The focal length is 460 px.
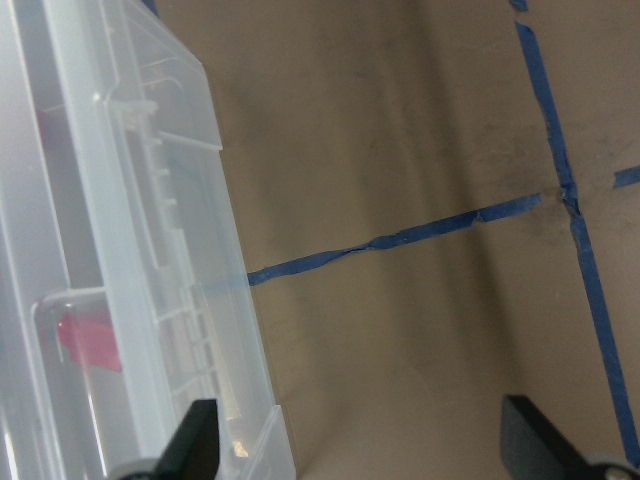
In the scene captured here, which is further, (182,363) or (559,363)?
(559,363)

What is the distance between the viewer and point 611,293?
304 millimetres

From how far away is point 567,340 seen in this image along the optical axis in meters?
0.311

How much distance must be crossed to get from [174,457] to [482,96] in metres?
0.278

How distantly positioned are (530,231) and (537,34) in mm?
127

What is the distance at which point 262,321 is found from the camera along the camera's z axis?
34.1 cm

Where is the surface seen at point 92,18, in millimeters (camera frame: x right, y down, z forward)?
(-99, -93, 195)

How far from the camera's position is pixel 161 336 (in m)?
0.192

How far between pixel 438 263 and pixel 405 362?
0.075m

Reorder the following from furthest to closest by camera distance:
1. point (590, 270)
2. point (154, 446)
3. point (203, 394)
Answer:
point (590, 270) > point (203, 394) > point (154, 446)

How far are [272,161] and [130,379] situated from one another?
186 mm

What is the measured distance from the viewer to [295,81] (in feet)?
1.051

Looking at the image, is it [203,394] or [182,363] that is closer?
[182,363]

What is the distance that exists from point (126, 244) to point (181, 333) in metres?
0.053

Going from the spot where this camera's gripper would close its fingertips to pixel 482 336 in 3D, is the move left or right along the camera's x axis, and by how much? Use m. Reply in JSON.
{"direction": "right", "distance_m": 0.097}

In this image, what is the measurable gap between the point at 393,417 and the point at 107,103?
0.893 feet

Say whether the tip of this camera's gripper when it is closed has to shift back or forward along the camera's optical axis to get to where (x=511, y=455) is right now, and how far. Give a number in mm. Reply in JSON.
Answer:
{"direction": "back", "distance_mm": 22}

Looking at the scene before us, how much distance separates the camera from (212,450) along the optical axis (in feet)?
0.452

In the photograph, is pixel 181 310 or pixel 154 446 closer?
pixel 154 446

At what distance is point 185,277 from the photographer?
0.239 meters

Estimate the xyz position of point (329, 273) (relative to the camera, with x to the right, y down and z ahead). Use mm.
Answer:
(2, 26, 330)

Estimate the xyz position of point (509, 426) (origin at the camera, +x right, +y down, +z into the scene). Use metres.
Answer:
(0.055, 0.057, 0.138)

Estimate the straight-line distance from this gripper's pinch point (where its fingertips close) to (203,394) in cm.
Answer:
10.9

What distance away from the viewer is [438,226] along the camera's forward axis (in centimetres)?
31.6

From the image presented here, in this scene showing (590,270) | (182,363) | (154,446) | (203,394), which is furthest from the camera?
(590,270)

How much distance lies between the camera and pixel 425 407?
330mm

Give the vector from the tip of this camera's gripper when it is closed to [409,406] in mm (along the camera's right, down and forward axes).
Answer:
(49, 62, 172)
